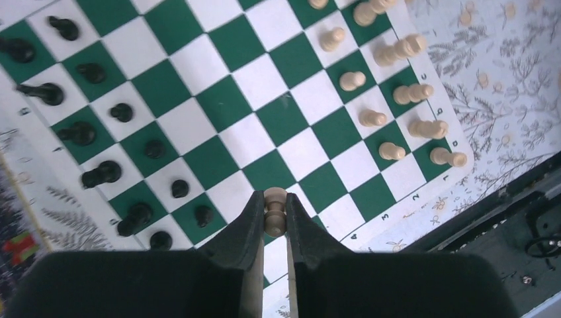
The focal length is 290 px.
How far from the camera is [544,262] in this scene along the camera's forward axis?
31.5 centimetres

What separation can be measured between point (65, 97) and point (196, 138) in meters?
0.106

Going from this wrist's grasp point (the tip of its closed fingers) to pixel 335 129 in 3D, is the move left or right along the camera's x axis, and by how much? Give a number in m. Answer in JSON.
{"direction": "right", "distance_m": 0.051}

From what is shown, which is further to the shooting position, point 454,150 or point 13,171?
point 454,150

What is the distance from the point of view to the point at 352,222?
10.92 inches

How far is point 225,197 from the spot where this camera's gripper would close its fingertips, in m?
0.117

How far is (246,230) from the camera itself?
91 mm

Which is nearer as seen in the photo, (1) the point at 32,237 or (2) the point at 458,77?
(1) the point at 32,237

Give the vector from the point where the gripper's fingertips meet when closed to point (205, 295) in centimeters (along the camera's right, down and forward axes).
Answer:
(-0.9, 0.1, -10.8)

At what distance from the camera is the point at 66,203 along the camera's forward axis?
0.237 m

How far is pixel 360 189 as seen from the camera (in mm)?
274

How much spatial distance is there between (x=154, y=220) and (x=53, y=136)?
0.343 ft

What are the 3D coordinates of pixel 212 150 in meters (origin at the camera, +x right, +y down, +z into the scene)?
(-0.061, -0.010, 0.248)

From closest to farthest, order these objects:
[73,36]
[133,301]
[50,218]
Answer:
1. [133,301]
2. [73,36]
3. [50,218]

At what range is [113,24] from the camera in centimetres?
22.2

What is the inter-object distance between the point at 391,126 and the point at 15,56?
31.4 cm

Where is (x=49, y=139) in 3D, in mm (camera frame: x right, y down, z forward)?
(-188, -18, 227)

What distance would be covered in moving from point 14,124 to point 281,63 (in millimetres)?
219

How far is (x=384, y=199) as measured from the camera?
10.99 inches

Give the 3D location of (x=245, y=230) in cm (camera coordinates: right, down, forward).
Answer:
(-1.2, 2.2, 9.1)

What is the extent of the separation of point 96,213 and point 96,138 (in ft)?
0.212

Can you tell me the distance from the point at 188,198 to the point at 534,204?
1.188 feet

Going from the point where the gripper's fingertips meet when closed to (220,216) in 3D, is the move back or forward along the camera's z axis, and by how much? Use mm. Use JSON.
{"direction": "forward", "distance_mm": 108}

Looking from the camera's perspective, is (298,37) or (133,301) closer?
(133,301)

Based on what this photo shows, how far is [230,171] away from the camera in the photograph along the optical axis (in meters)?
0.252

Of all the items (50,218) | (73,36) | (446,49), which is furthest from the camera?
(446,49)

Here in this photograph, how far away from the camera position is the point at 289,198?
131mm
